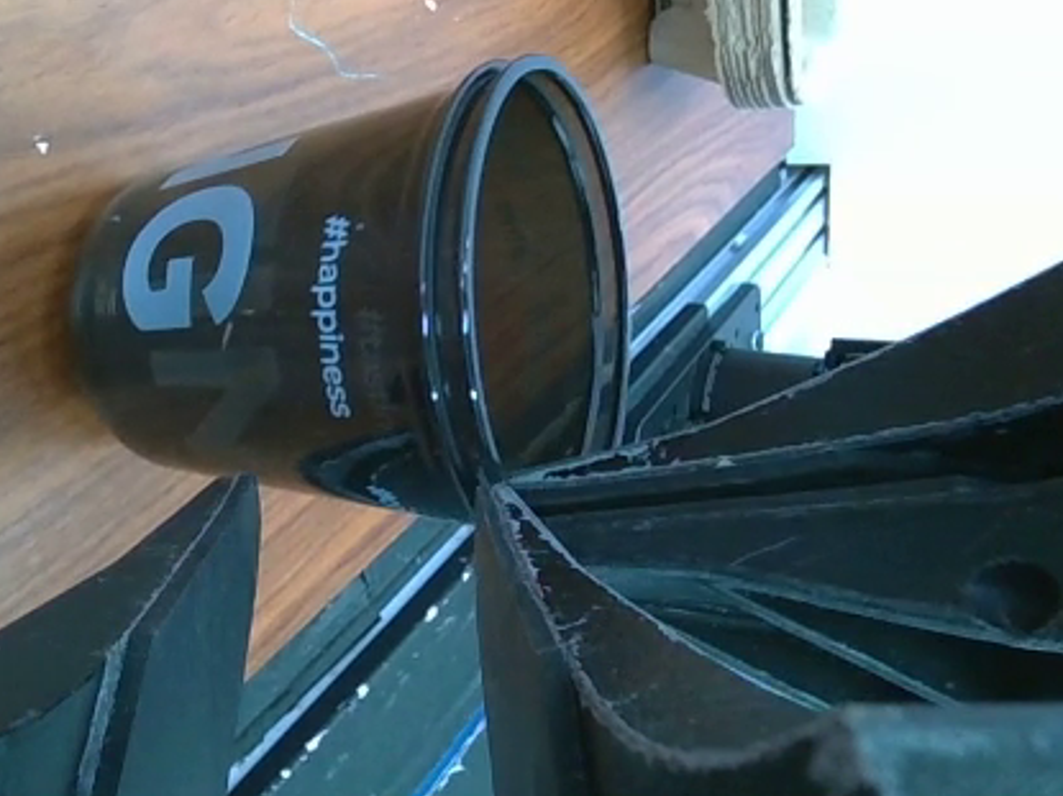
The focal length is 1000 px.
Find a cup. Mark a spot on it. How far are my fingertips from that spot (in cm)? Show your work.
Where the fingertips would meet: at (363, 495), depth ≈ 14.8 cm
Cup: at (370, 310), depth ≈ 15.6 cm
Forward = object depth − fingertip depth = 15.6 − 14.8 = 0.8 cm
Right of the fingertips ≈ 0.1 cm
Down from the fingertips ≈ -2.7 cm
Total distance = √(forward² + right² + down²) = √(0.8² + 0.1² + (-2.7)²) = 2.8 cm
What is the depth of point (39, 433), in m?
0.213
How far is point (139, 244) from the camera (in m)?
0.193
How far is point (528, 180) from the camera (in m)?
0.212
